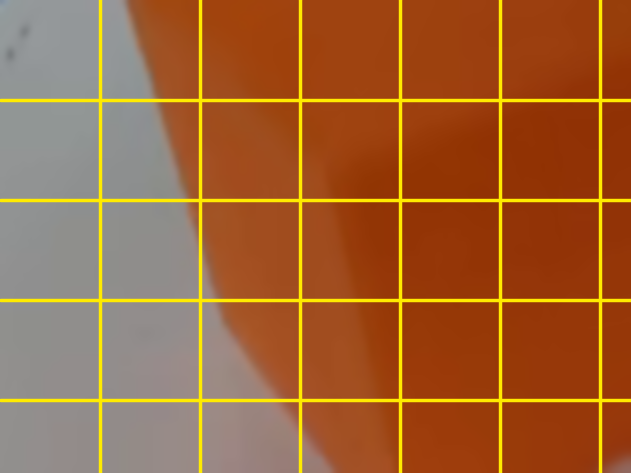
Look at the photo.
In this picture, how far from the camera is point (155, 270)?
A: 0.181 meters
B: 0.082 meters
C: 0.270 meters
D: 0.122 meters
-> A: 0.181 meters
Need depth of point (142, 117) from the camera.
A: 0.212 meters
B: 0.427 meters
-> A: 0.212 meters
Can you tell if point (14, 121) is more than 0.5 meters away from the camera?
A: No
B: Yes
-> A: No
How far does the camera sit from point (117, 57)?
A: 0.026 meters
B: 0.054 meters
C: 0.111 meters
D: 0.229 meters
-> D: 0.229 meters
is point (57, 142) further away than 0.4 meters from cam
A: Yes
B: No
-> B: No
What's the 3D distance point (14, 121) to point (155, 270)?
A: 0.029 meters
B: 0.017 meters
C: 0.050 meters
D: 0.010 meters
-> C: 0.050 meters
